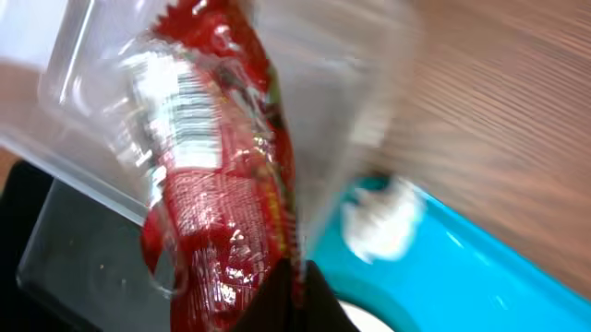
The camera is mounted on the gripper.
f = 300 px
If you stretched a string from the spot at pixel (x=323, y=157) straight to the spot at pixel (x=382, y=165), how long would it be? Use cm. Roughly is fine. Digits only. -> 5
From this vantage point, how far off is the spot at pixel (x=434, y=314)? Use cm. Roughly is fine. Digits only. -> 26
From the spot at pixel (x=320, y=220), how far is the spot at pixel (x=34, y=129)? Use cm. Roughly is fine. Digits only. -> 29
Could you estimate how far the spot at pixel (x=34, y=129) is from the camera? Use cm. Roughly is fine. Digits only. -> 29
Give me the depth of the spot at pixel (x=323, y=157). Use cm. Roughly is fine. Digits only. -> 27
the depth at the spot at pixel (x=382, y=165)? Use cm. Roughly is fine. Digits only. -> 27
